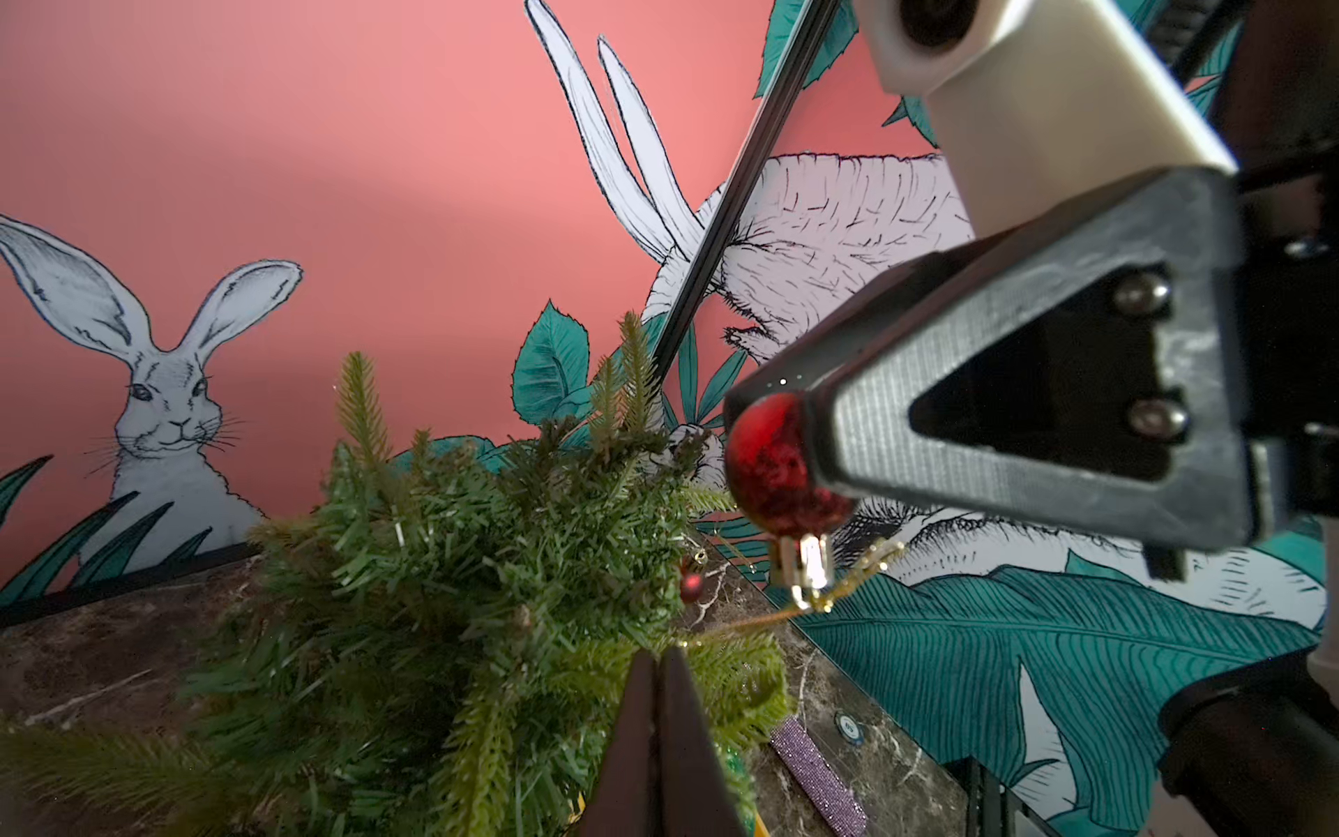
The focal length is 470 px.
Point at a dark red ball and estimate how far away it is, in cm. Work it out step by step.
Pixel: (797, 510)
Edges: (746, 408), (812, 533)
Apparent size = sqrt((812 - 746)^2 + (533 - 408)^2) = 141 px
Physical size: about 2.5 cm
Depth = focal length * physical size / apparent size = 470 * 2.5 / 141 = 8.3 cm
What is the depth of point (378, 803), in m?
0.183
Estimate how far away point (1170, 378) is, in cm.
7.6
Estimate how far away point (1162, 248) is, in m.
0.076
